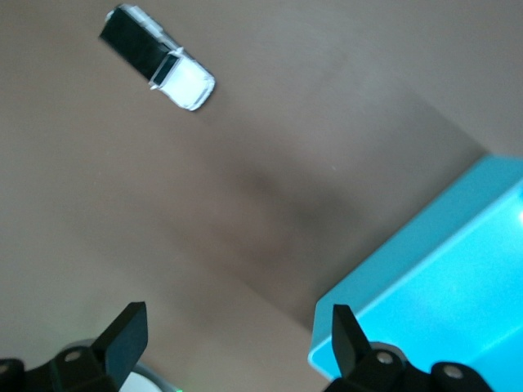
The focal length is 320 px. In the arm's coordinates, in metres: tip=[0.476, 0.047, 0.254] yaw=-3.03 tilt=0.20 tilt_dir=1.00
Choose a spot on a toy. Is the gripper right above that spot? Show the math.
Toy: at (158, 59)
Going straight down, the gripper lands at: (278, 189)
Offset right in the image ~ -0.128 m
Offset up in the image ~ 0.155 m
Image right, in the arm's axes = (cos(yaw), sin(yaw)) = (cos(-3.03), sin(-3.03)) = (-0.994, -0.111)
Image up, in the arm's axes = (-sin(yaw), cos(yaw)) = (0.111, -0.994)
Move = offset right * image right + offset up * image up = -0.128 * (-0.994, -0.111) + 0.155 * (0.111, -0.994) = (0.144, -0.140) m
New position = tip + move = (0.476, 0.047) + (0.144, -0.140) = (0.620, -0.093) m
Length of the move = sqrt(0.144**2 + (-0.140)**2) = 0.201 m
Lined up (within 0.02 m)? 0.201 >= 0.02, so no
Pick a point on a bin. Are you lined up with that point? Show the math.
Bin: at (432, 278)
Going straight down, the gripper lands at: (278, 189)
Offset right in the image ~ 0.207 m
Offset up in the image ~ -0.121 m
Image right, in the arm's axes = (cos(yaw), sin(yaw)) = (cos(-3.03), sin(-3.03)) = (-0.994, -0.111)
Image up, in the arm's axes = (-sin(yaw), cos(yaw)) = (0.111, -0.994)
Move = offset right * image right + offset up * image up = 0.207 * (-0.994, -0.111) + (-0.121) * (0.111, -0.994) = (-0.219, 0.097) m
New position = tip + move = (0.476, 0.047) + (-0.219, 0.097) = (0.257, 0.144) m
Length of the move = sqrt((-0.219)**2 + 0.097**2) = 0.240 m
Lined up (within 0.02 m)? 0.240 >= 0.02, so no
